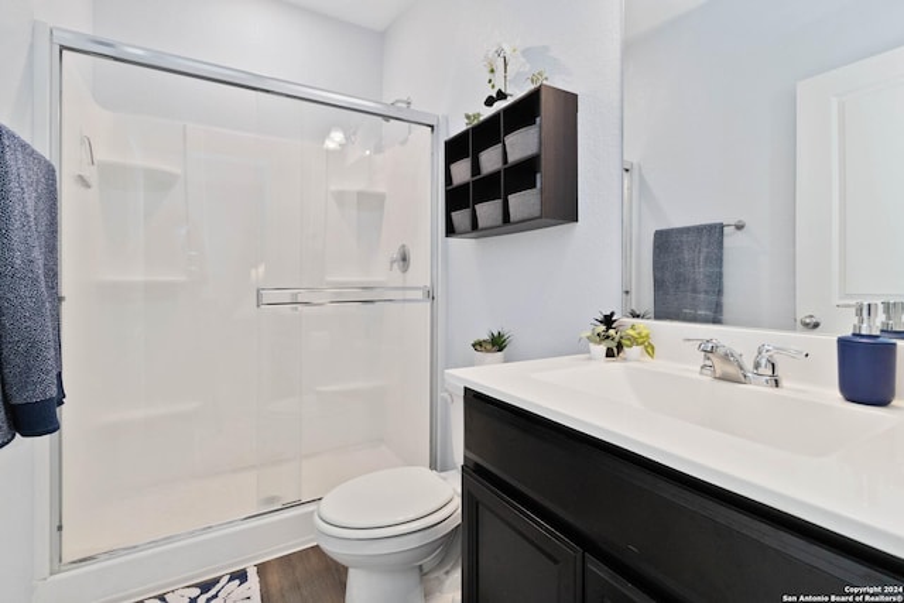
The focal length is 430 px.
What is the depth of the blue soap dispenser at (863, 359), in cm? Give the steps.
Edge pixels: (865, 300), (865, 405)
True span ~ 18.0 cm
Span in pixels = 405 - 300 = 105 px
Depth = focal length * true span / span in pixels = 430 * 18.0 / 105 = 73.7 cm
